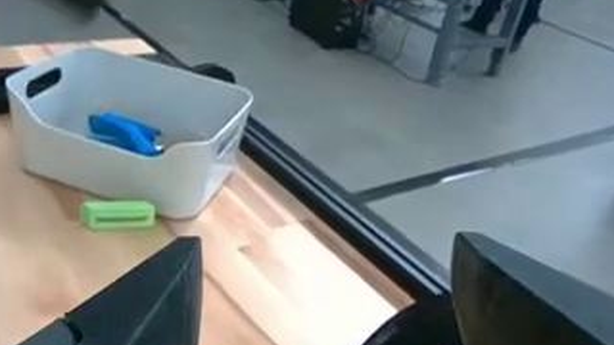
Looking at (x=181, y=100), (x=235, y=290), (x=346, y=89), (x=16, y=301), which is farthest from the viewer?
(x=346, y=89)

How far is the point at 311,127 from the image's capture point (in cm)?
271.4

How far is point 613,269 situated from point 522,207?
0.389 m

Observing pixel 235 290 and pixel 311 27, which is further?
pixel 311 27

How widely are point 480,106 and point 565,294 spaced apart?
3.346m

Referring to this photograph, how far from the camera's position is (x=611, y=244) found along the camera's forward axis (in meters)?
2.358

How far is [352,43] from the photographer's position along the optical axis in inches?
143.36

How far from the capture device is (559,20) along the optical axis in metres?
5.045

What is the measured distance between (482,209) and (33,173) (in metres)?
2.055

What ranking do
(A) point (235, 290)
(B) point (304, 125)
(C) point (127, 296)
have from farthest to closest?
(B) point (304, 125) > (A) point (235, 290) > (C) point (127, 296)

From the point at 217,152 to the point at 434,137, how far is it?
2.424 m

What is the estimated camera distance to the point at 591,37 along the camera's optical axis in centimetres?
488.8

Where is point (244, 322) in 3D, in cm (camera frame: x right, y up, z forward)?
(-4.5, -10.7, 44.7)

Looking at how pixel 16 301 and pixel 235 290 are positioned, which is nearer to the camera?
pixel 16 301

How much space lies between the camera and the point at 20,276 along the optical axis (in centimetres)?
43.7

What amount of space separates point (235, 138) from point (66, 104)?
179mm

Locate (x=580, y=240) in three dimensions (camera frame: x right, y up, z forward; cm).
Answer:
(100.4, -25.0, 234.0)

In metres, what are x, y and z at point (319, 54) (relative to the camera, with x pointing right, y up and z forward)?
(0.066, 0.665, 3.511)

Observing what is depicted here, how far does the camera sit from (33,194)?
1.716 feet

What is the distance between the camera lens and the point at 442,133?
2.915 metres

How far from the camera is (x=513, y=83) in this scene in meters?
3.710

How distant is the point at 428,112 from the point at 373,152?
64.0 cm

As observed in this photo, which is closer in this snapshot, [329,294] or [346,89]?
[329,294]
